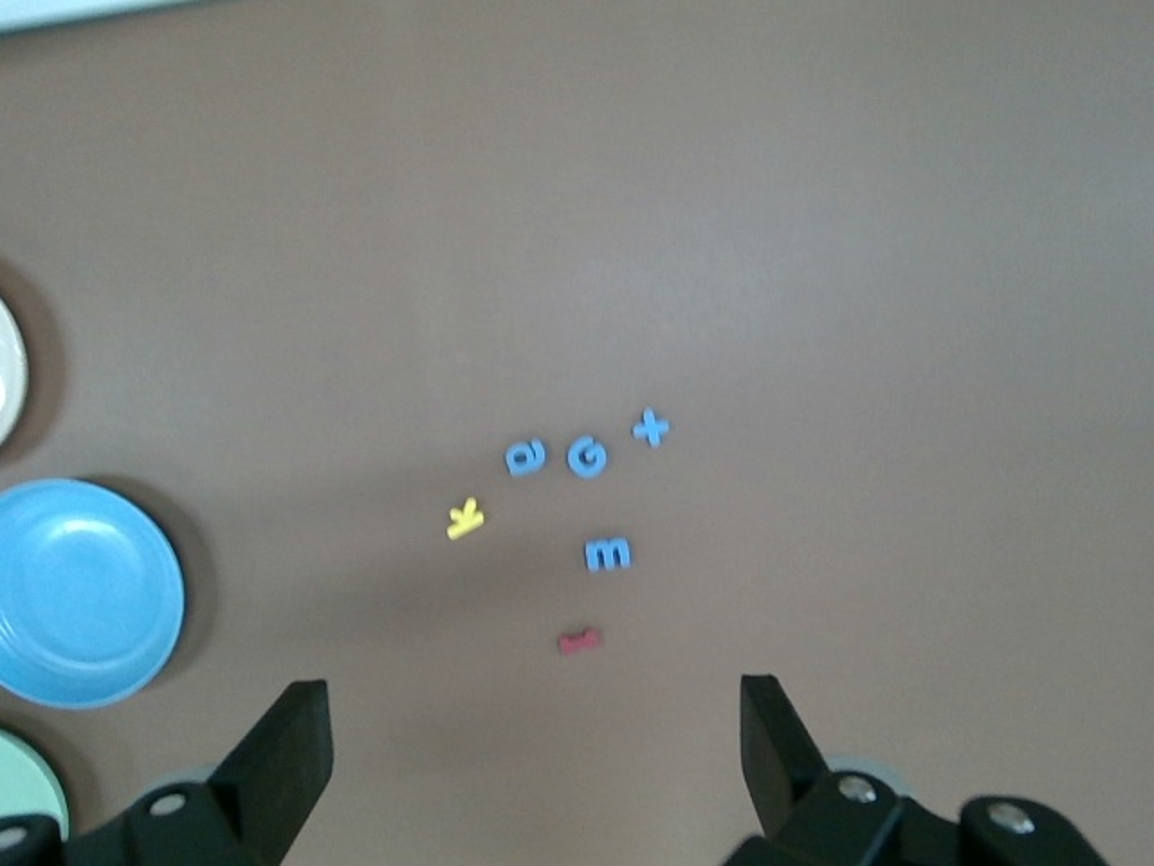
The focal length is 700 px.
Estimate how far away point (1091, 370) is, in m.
0.58
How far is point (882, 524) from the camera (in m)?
0.60
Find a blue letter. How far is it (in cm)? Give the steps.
Position in the image: (606, 554)
Edges: (587, 556), (630, 552)
Span in the image = √((630 − 587)² + (556 − 552)²) = 43 px
True span ≈ 3.7 cm
Depth = focal length × true span / span in the image = 700 × 3.7 / 43 = 60.2 cm
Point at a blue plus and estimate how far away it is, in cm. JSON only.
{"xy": [651, 428], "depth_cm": 59.0}
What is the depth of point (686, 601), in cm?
60.6
